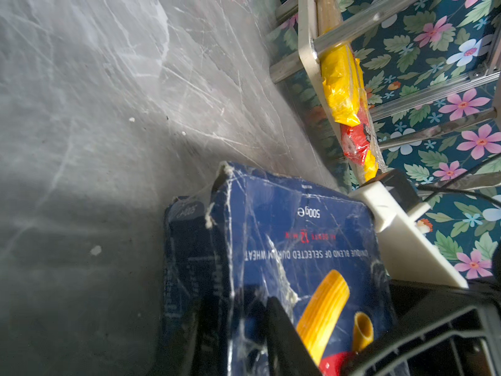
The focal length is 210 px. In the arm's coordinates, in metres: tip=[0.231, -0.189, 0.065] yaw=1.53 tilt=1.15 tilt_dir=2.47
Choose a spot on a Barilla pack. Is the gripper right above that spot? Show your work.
Barilla pack: at (268, 234)
Going straight down, the gripper lands at: (165, 299)
Offset right in the image ≈ -0.002 m
Offset up in the image ≈ 0.029 m
Image right, in the arm's axes = (cos(yaw), sin(yaw)) = (cos(1.53), sin(1.53)) = (0.041, 0.999)
Image up, in the arm's axes = (-sin(yaw), cos(yaw)) = (-0.999, 0.041)
Move = offset right × image right + offset up × image up = -0.002 × (0.041, 0.999) + 0.029 × (-0.999, 0.041) = (-0.029, -0.001) m
Target = tip + move = (0.231, -0.189) + (-0.029, -0.001) = (0.202, -0.190) m
Distance to move = √((-0.029)² + (-0.001)²) = 0.029 m
Lined up (within 0.02 m)? 0.029 ≥ 0.02, so no
